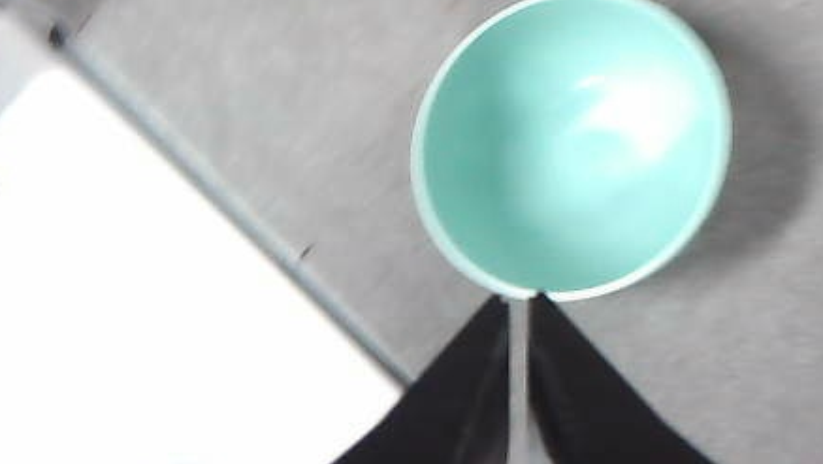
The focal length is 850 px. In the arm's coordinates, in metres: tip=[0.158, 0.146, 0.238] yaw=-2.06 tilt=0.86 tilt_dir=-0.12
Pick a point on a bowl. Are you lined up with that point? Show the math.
Bowl: pixel (573, 142)
Where the gripper would land if lowered straight down: (747, 427)
Gap right in the picture: about -0.059 m
Gap up in the picture: about 0.115 m
Picture right, in the arm's axes = (cos(yaw), sin(yaw)) = (cos(-2.06), sin(-2.06)) = (-0.470, -0.883)
Picture up, in the arm's axes = (-sin(yaw), cos(yaw)) = (0.883, -0.470)
Move = gap right * picture right + gap up * picture up = -0.059 * (-0.470, -0.883) + 0.115 * (0.883, -0.470) = (0.129, -0.002) m
Target = tip + move = (0.158, 0.146) + (0.129, -0.002) = (0.287, 0.144) m
Distance to move = sqrt(0.129^2 + (-0.002)^2) = 0.129 m
Lined up (within 0.02 m)? 0.129 >= 0.02, so no
